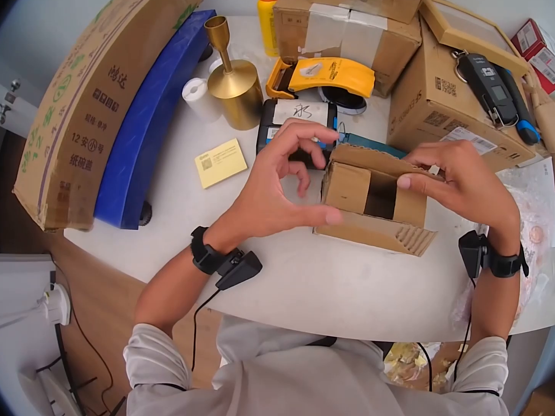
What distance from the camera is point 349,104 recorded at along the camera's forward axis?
341 millimetres

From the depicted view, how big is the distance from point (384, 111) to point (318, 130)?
22.0 centimetres

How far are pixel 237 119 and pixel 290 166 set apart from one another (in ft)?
0.451

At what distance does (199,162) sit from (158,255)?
176 mm

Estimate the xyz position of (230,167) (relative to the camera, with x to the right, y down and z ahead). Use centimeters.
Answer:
(-7.3, -6.2, 35.1)

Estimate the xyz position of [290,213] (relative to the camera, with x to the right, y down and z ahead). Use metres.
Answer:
(0.012, 0.005, 0.218)

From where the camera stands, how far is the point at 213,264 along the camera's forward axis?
0.286 m

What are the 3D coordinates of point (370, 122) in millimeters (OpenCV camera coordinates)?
(151, -143, 350)

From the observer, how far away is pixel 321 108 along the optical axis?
1.000 ft

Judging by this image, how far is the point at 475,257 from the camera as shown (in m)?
0.208

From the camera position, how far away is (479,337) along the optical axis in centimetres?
22.2

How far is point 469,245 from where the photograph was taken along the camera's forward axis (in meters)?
0.208

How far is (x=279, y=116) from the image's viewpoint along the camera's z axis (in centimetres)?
31.0

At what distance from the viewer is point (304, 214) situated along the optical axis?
207 millimetres

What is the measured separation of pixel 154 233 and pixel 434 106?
1.473ft

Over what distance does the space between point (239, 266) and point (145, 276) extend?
0.732 feet

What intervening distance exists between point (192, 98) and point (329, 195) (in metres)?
0.244

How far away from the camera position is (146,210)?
35.7cm

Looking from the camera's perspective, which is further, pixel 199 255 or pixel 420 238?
pixel 199 255
